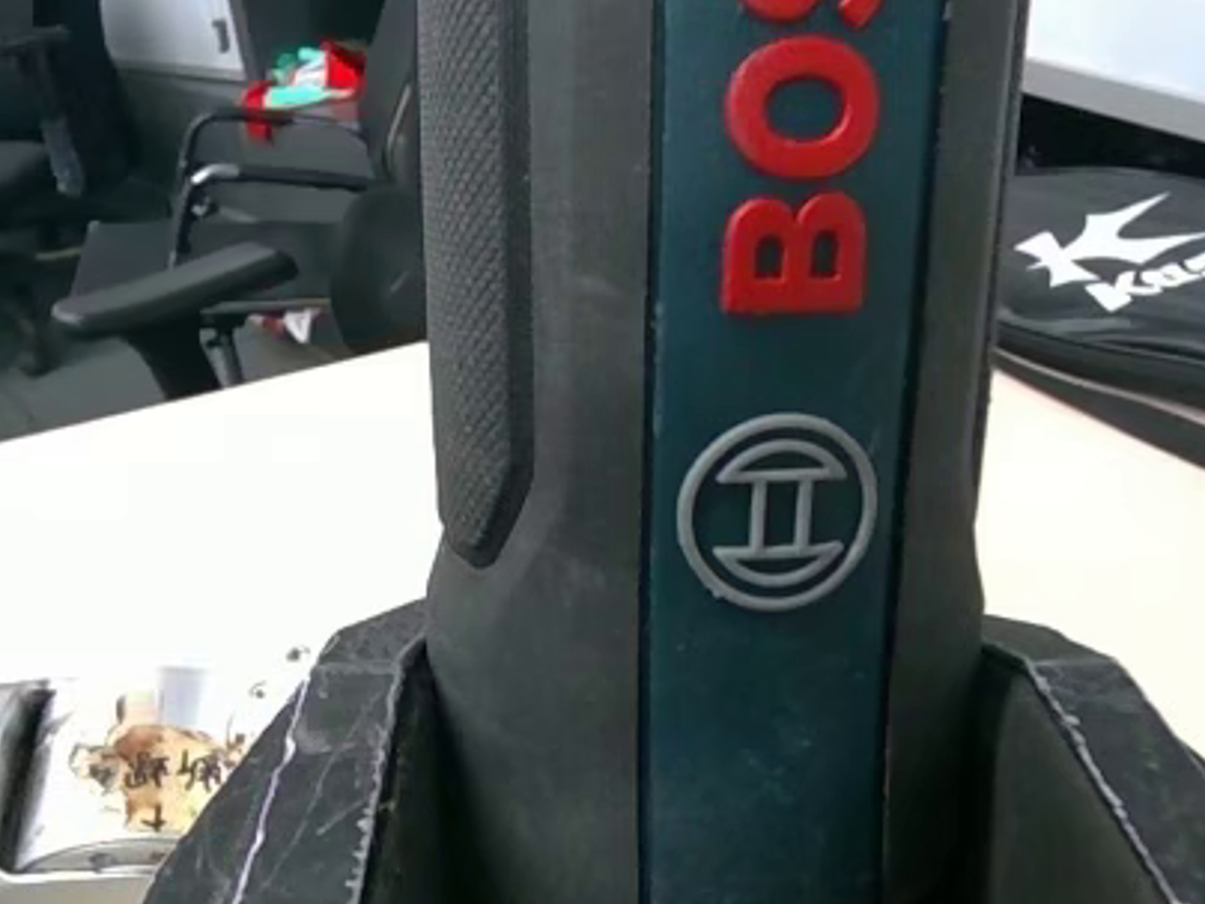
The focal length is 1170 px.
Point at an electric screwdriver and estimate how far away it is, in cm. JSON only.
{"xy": [720, 25], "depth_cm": 6.0}
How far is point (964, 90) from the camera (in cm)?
6.3
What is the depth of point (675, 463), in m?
0.07
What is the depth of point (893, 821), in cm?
7.5
